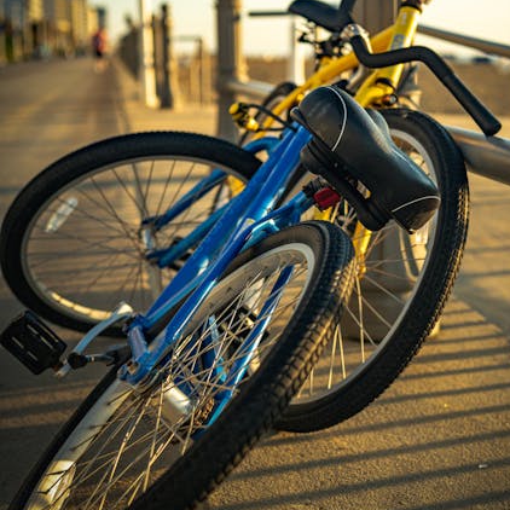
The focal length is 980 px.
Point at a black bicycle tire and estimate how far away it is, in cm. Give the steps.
Location: (423, 295)
Endpoints: (336, 423), (457, 148)
Span in pixels = √((457 − 336)² + (423 − 148)²) = 300 px
Physical span ≈ 53.9 cm
Distance = focal length × physical span ÷ span in pixels = 980 × 53.9 ÷ 300 = 176.1 cm
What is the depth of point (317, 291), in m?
1.50
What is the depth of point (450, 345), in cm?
239.9
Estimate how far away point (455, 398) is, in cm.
213.7
